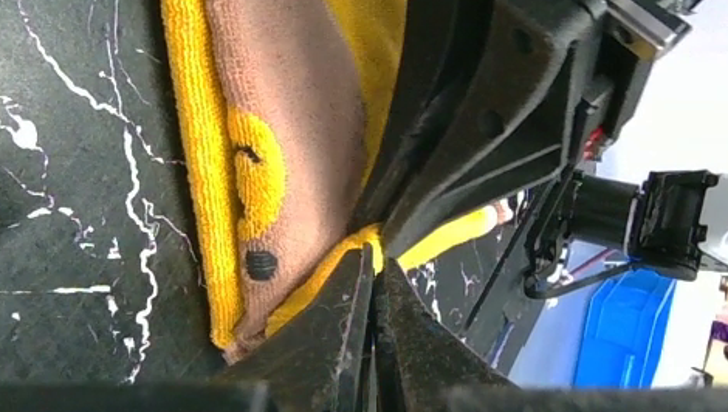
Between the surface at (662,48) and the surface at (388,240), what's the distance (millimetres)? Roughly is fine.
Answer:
111 mm
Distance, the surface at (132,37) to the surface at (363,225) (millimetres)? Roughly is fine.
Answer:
104 mm
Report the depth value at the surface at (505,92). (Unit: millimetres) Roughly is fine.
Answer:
185 mm
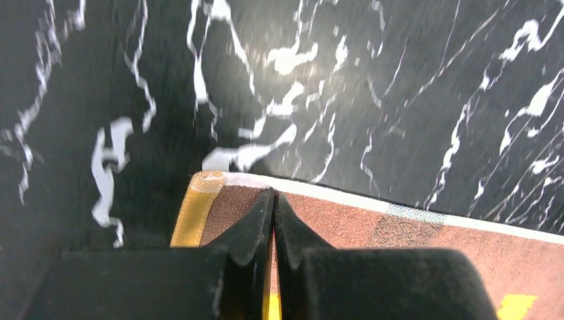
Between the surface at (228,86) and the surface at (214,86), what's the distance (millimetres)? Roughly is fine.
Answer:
6 mm
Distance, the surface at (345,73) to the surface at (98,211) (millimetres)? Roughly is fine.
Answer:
132 mm
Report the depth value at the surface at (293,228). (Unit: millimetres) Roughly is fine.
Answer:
96 mm
